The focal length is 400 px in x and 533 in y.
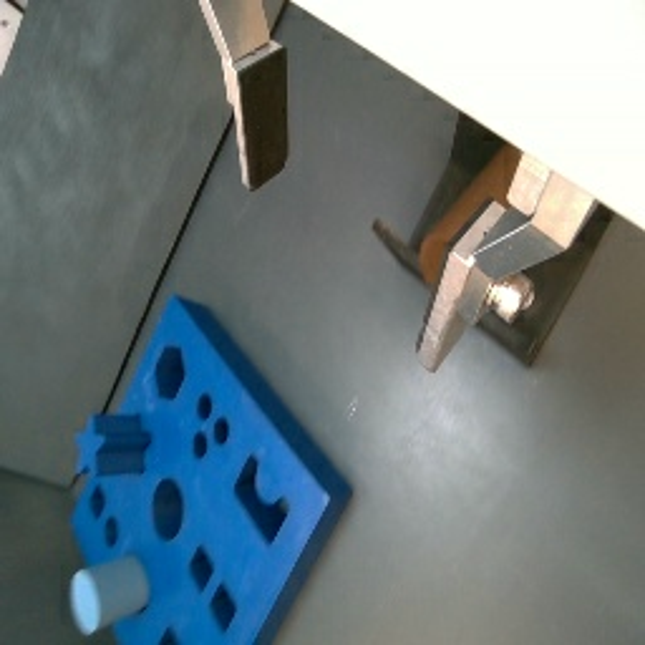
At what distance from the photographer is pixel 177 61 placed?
431 mm

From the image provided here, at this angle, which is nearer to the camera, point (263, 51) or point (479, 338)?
point (263, 51)

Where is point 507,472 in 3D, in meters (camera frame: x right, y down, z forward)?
(0.142, 0.081, 0.288)

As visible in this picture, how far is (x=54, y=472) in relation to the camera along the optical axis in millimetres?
504

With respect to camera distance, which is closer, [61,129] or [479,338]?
[479,338]

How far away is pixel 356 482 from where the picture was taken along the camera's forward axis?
340mm

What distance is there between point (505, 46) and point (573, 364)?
26.6cm

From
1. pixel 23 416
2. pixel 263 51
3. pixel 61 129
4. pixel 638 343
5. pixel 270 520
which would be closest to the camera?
pixel 263 51

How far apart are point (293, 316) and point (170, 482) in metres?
0.173

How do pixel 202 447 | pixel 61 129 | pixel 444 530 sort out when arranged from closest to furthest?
pixel 444 530 < pixel 202 447 < pixel 61 129

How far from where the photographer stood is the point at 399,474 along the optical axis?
32.4cm

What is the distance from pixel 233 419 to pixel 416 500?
16.3 centimetres

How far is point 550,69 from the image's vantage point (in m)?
0.063

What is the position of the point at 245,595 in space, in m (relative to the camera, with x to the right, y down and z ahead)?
(-0.056, 0.166, 0.320)

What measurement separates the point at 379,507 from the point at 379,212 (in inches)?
7.67

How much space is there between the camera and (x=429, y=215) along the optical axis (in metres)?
0.333

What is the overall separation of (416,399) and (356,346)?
6.4 centimetres

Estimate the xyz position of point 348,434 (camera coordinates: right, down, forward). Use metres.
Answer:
(0.030, 0.072, 0.349)

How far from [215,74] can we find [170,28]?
0.183 ft

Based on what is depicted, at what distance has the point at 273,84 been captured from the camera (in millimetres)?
128

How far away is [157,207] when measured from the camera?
1.516 ft

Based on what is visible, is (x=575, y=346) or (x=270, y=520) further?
(x=270, y=520)

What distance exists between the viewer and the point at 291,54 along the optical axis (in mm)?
437
